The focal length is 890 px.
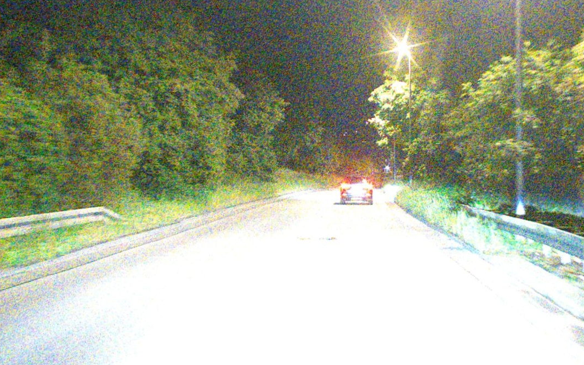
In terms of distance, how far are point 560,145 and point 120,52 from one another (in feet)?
62.1

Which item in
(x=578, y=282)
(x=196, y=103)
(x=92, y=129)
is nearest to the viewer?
(x=578, y=282)

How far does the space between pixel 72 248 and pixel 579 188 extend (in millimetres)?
9391

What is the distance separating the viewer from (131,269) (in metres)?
14.3

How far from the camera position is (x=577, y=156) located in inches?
775

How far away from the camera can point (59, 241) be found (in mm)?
15895

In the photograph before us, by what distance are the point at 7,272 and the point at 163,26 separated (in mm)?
19535

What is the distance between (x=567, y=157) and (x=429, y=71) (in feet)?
121

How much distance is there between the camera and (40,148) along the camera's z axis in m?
15.8

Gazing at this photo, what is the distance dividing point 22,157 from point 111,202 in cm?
833

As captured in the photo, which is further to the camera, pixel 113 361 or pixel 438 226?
pixel 438 226

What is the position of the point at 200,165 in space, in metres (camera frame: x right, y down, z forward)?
(-3.19, -0.59, 31.48)

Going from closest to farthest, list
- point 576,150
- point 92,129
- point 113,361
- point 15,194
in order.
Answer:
point 113,361 < point 15,194 < point 576,150 < point 92,129

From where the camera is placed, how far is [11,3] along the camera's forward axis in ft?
219

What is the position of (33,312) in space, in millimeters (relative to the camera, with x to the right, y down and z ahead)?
(-2809, 1347, 9950)

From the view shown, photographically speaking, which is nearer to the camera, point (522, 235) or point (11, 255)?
point (11, 255)

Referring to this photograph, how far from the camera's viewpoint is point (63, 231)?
16.8 meters

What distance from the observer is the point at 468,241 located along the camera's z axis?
1874 centimetres

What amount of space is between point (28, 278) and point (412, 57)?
139ft

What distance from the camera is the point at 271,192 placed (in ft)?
183

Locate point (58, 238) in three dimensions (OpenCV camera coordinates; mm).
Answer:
(-4055, 935, 15935)

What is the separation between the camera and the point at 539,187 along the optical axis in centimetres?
1982

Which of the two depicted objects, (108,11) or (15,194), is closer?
(15,194)
